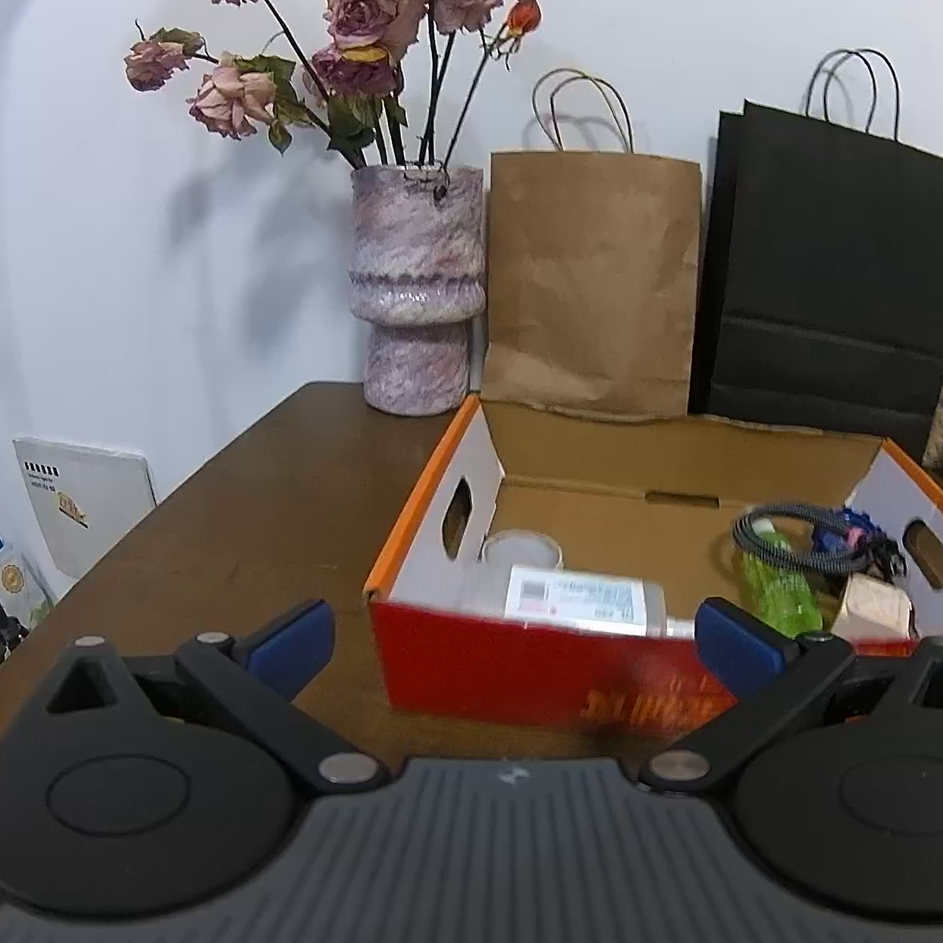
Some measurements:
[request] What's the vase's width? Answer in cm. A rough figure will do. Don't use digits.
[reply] Twelve centimetres
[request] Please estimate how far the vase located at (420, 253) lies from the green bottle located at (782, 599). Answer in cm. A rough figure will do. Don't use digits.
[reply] Thirty-nine centimetres
